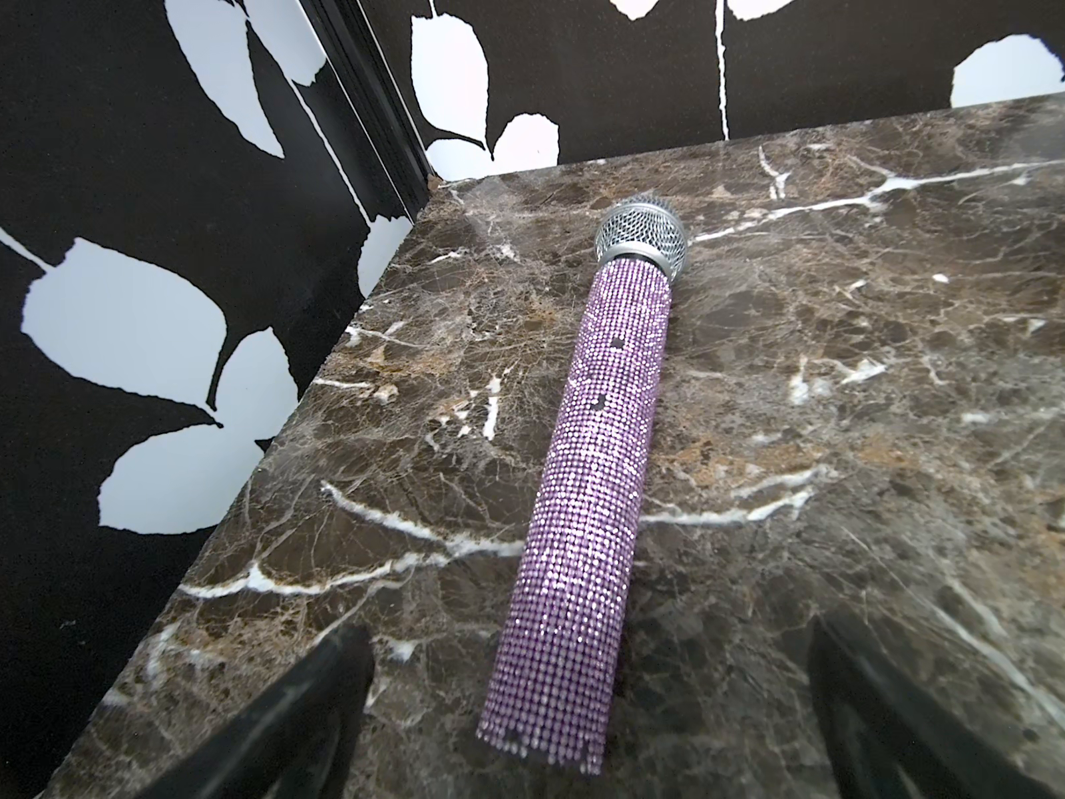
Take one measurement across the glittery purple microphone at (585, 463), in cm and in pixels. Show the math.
Real span ≈ 21.6 cm
Endpoints: (537, 755), (630, 198)
Apparent span = √((630 - 537)² + (755 - 198)²) = 565 px
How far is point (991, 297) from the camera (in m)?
0.208
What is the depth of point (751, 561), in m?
0.161
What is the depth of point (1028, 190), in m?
0.247
